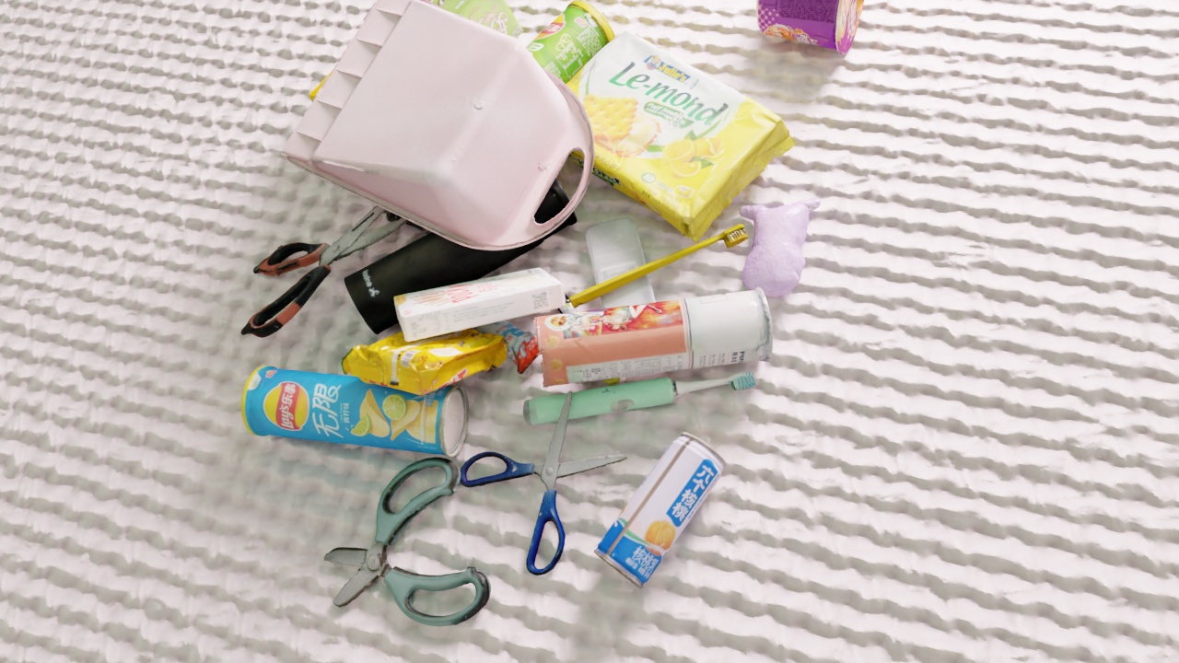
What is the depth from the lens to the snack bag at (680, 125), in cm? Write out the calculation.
Edge pixels: (579, 72), (748, 186)
True span across the line of sight ≈ 21.8 cm
Apparent span = √((748 − 579)² + (186 − 72)²) = 204 px
Focal length ≈ 850 px
Depth = focal length × true span / apparent span = 850 × 21.8 / 204 = 90.8 cm
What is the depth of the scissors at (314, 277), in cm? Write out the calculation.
Edge pixels: (241, 332), (385, 210)
True span across the line of sight ≈ 20.2 cm
Apparent span = √((385 − 241)² + (332 − 210)²) = 189 px
Depth = focal length × true span / apparent span = 850 × 20.2 / 189 = 90.8 cm
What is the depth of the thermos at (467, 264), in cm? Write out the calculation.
Edge pixels: (356, 308), (566, 193)
True span across the line of sight ≈ 25.3 cm
Apparent span = √((566 − 356)² + (308 − 193)²) = 239 px
Depth = focal length × true span / apparent span = 850 × 25.3 / 239 = 90.0 cm
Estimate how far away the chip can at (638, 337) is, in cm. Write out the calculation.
Edge pixels: (541, 353), (770, 324)
True span across the line of sight ≈ 21.8 cm
Apparent span = √((770 − 541)² + (353 − 324)²) = 231 px
Depth = focal length × true span / apparent span = 850 × 21.8 / 231 = 80.2 cm
